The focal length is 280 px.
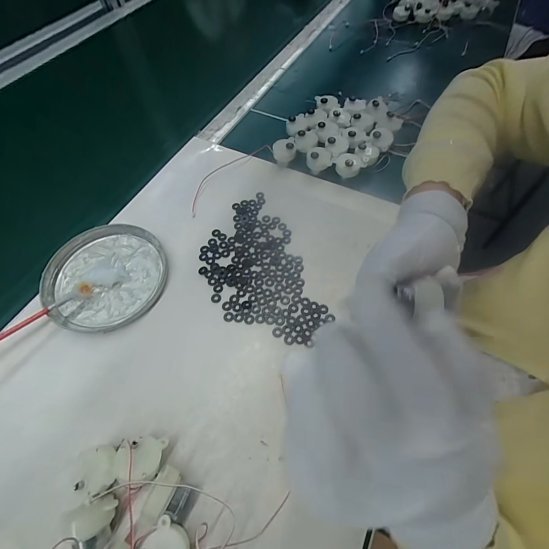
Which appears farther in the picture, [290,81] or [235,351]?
[290,81]

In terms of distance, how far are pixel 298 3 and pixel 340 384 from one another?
2.897 ft

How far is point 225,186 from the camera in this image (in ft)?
1.252

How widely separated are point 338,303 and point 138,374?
0.211 meters

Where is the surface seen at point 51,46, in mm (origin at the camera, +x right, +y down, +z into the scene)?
(-451, -461, 567)

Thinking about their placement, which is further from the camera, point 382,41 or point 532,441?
point 382,41

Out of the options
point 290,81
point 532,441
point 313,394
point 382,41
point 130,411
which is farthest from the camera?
point 382,41

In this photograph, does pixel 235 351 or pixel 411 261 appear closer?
pixel 411 261

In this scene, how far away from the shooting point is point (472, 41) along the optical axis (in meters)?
0.541

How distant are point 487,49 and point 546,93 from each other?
0.466 m

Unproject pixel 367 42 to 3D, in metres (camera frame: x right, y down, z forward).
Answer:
(0.180, -0.451, 0.544)

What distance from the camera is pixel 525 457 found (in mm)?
178

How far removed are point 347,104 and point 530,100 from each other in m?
0.225

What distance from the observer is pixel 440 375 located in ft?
0.394

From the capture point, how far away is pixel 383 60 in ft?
1.716

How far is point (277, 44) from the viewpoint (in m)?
0.807

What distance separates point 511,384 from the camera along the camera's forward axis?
0.213m

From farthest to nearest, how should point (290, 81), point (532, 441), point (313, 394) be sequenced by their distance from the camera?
point (290, 81) > point (532, 441) > point (313, 394)

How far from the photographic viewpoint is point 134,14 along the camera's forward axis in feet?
2.059

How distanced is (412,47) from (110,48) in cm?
64.4

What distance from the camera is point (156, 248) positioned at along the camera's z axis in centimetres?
33.4

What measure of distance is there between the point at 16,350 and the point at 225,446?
22.8cm

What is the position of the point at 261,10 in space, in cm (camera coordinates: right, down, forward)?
(-3.6, -73.6, 78.2)
